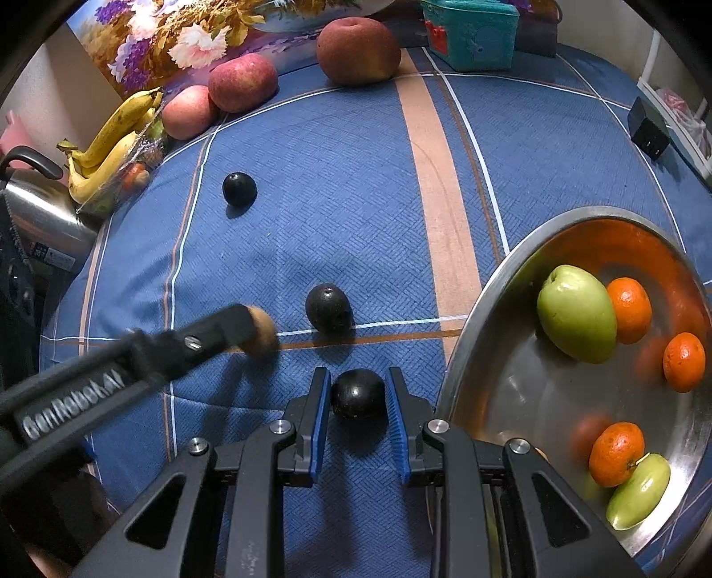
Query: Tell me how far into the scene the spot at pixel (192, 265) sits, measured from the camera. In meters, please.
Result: 0.184m
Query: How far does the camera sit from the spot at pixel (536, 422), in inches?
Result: 4.3in
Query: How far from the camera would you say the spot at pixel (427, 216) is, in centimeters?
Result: 14.8cm
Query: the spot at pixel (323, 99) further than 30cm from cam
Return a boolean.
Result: false
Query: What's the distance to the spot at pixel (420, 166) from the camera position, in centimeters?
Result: 15.6cm
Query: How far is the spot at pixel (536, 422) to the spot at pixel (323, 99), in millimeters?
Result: 290mm
